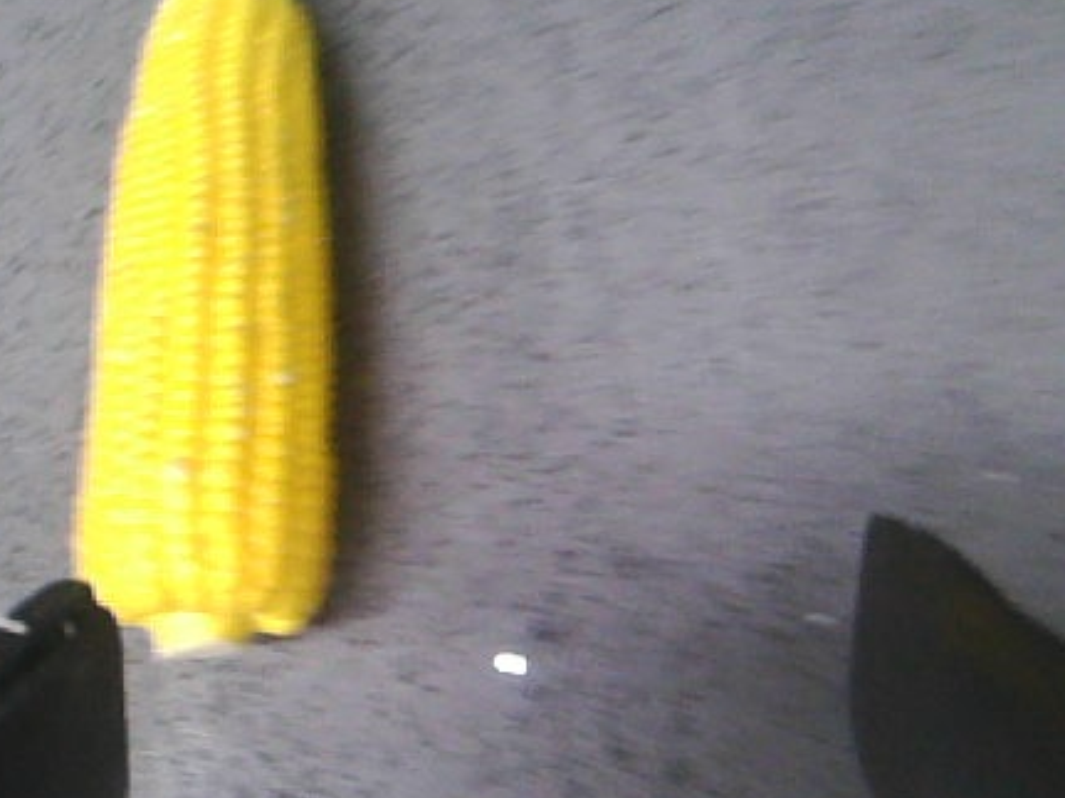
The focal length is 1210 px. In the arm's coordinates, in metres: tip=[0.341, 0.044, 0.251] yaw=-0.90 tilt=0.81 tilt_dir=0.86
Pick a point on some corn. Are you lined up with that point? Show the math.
Corn: pixel (208, 480)
Spot straight below the gripper: (647, 778)
Gap right in the picture ~ -0.074 m
Gap up in the picture ~ 0.053 m
Picture right, in the arm's axes = (cos(yaw), sin(yaw)) = (cos(-0.90), sin(-0.90)) = (0.622, -0.783)
Picture up, in the arm's axes = (-sin(yaw), cos(yaw)) = (0.783, 0.622)
Move = gap right * picture right + gap up * picture up = -0.074 * (0.622, -0.783) + 0.053 * (0.783, 0.622) = (-0.005, 0.091) m
New position = tip + move = (0.341, 0.044) + (-0.005, 0.091) = (0.336, 0.135) m
Length of the move = sqrt((-0.005)**2 + 0.091**2) = 0.091 m
Lined up (within 0.02 m)? 0.091 >= 0.02, so no
